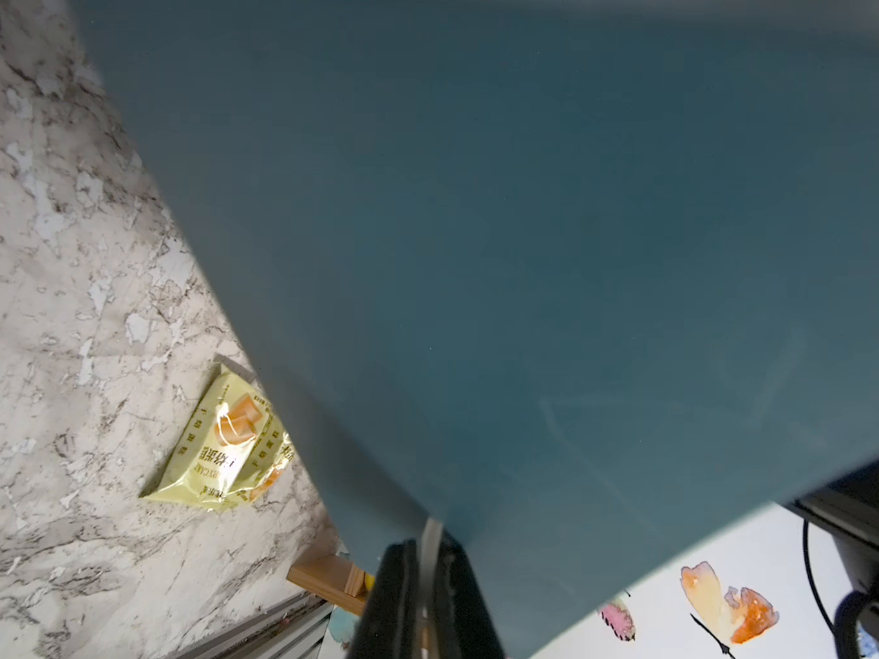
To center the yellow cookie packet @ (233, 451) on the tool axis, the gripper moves 11.7 centimetres left and 10.2 centimetres down.
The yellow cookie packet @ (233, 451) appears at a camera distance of 27.1 centimetres.
